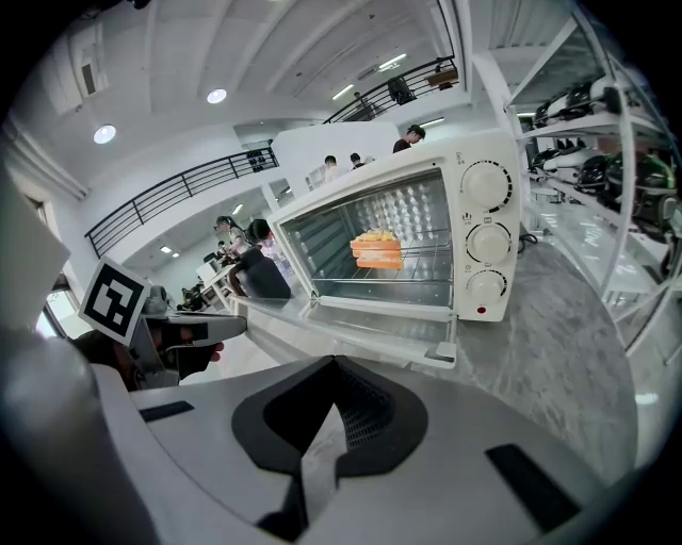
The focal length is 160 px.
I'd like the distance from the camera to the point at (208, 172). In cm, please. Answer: 315.1 cm.
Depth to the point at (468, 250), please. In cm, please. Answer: 15.9 cm.
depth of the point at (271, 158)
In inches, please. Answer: 167.3 in.
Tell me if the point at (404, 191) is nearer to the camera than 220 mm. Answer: Nope.
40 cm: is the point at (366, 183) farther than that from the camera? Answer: Nope.
